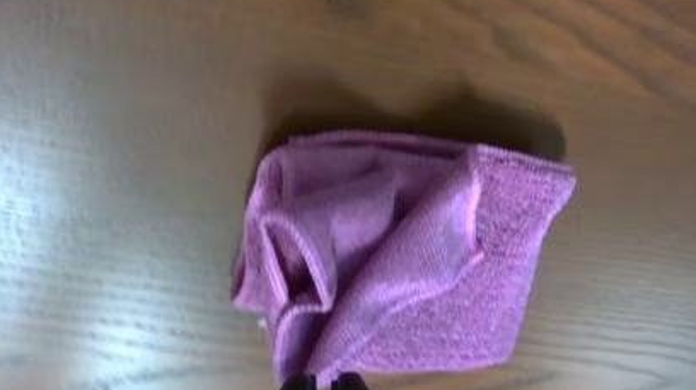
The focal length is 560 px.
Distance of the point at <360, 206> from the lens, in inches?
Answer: Depth: 9 in.
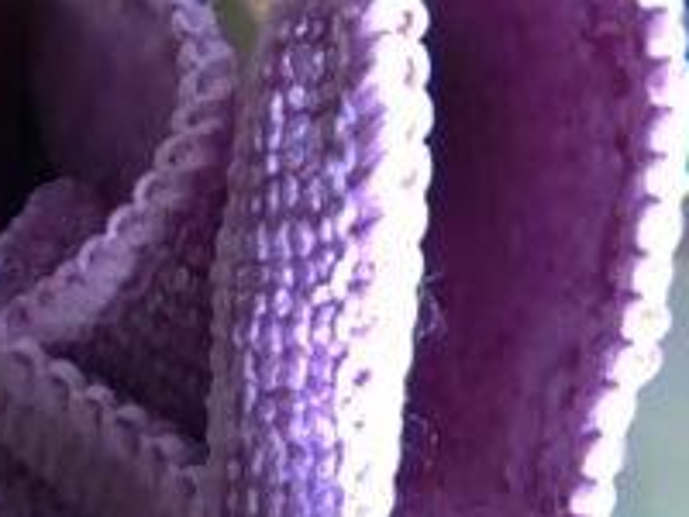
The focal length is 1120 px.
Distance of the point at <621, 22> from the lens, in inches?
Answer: Depth: 3 in.
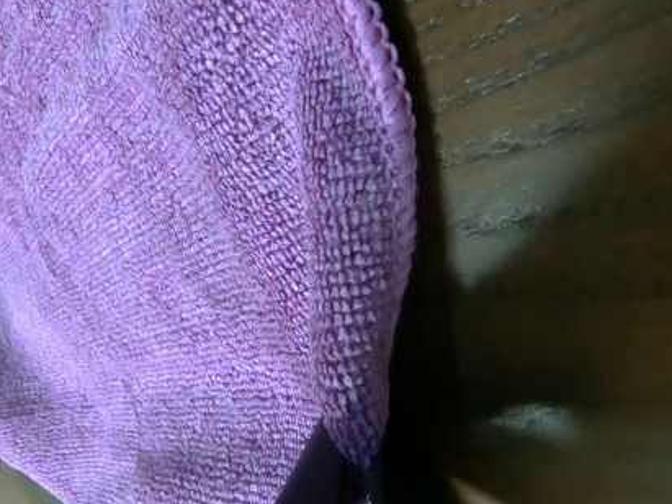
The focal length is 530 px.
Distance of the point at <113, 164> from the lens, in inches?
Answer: Depth: 5 in.
